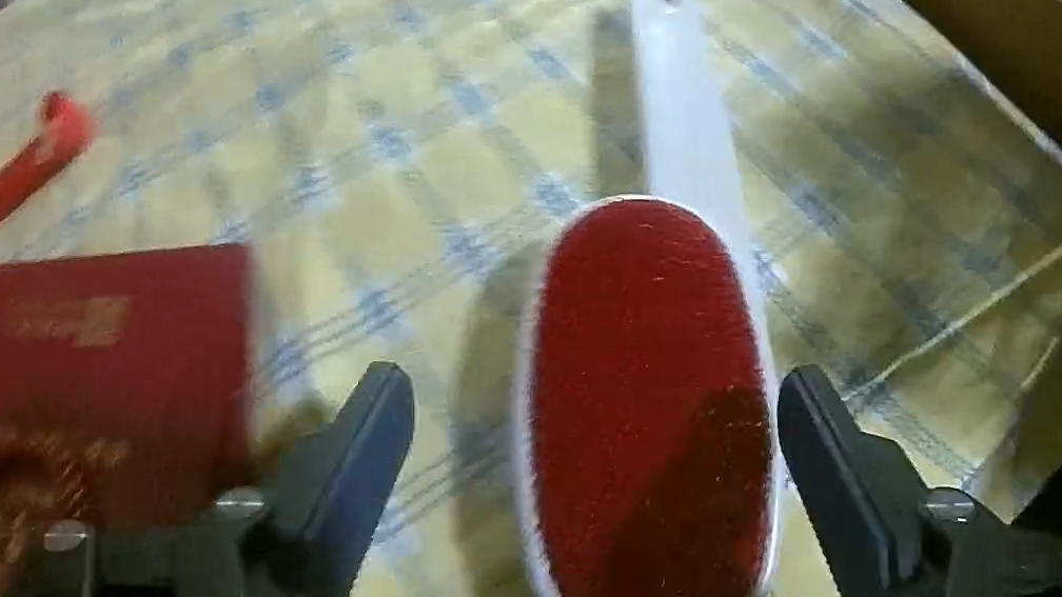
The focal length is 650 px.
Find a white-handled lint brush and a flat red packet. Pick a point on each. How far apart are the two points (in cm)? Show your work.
White-handled lint brush: at (652, 425), depth ≈ 12.1 cm
Flat red packet: at (73, 404), depth ≈ 12.3 cm
Gap across the image ≈ 14.7 cm
Depth gap = 12.3 − 12.1 = 0.2 cm
Distance = √(gap across the image² + depth gap²) = √(14.7² + 0.2²) = 14.7 cm
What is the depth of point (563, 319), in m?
0.136
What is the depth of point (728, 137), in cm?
19.7
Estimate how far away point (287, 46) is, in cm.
21.7
